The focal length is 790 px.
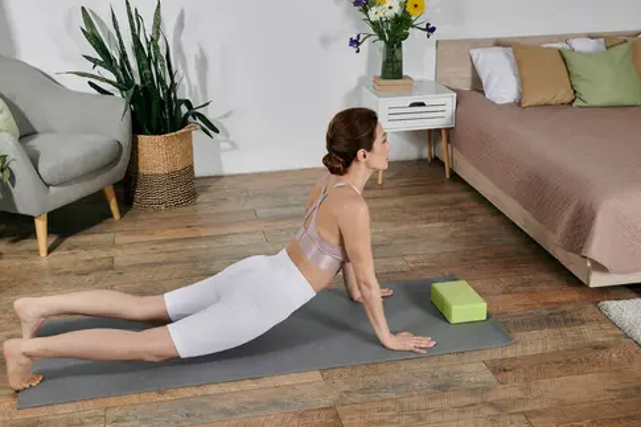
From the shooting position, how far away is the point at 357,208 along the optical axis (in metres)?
2.43

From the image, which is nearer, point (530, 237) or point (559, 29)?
point (530, 237)

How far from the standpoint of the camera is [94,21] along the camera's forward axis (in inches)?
167

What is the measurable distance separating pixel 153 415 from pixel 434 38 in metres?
3.06

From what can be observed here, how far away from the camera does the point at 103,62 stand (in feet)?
12.7

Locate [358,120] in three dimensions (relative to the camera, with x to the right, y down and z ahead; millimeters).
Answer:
(119, -288, 2449)

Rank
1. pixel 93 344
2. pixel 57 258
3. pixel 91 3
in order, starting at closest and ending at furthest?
pixel 93 344 → pixel 57 258 → pixel 91 3

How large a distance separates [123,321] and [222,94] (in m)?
1.98

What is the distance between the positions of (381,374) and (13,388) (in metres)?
1.16

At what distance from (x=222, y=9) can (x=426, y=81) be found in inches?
49.5

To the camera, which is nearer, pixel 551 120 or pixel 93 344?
pixel 93 344

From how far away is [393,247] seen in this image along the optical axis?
3582mm

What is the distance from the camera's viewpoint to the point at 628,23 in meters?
4.89

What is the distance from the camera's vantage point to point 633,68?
14.1ft

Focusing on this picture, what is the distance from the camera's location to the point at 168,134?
3950 mm

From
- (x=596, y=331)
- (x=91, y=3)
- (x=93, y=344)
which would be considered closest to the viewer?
(x=93, y=344)

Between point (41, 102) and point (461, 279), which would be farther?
point (41, 102)

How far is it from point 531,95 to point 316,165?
1329 millimetres

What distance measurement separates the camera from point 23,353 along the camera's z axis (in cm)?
237

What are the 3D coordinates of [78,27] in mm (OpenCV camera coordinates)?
(-1300, -1001, 4228)

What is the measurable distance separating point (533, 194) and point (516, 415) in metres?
1.29

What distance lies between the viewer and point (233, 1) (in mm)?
4360

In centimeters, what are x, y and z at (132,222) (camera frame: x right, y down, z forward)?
(-93, 5, 391)
